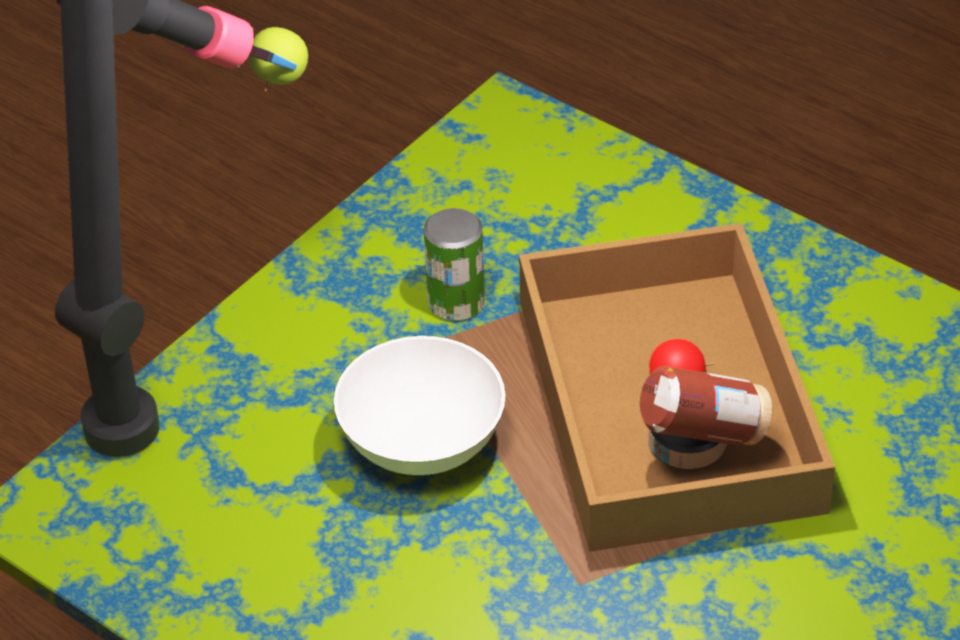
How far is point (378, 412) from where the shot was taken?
104.09 inches

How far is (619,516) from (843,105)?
5.956 feet

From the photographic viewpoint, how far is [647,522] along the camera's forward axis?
2.496 m

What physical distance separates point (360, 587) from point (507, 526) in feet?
0.565

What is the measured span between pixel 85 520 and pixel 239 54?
1.717 ft

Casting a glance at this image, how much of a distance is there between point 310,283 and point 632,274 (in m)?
0.376

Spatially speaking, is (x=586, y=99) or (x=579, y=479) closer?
(x=579, y=479)

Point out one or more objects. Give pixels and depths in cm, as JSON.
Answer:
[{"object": "jar", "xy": [705, 406], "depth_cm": 249.1}]

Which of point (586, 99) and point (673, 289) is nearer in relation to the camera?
point (673, 289)

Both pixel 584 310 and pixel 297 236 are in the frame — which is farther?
pixel 297 236

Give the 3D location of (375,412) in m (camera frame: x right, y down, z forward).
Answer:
(-0.115, 0.102, 2.642)

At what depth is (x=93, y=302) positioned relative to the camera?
8.141ft

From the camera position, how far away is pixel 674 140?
4081 millimetres

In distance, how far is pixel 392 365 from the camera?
2654 mm

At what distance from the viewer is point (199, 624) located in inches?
96.79

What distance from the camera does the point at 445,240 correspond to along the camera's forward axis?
2677mm

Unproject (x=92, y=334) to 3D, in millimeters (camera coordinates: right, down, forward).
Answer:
(-402, 15, 2491)

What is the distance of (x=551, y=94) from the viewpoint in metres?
4.176
